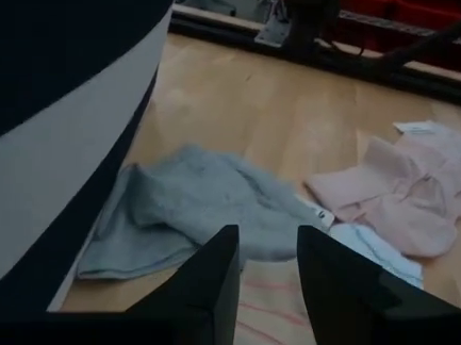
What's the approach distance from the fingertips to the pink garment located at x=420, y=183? 0.261 m
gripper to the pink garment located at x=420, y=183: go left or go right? right
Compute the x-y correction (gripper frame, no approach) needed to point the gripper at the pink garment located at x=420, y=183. right by 0.189 m / down by 0.074 m
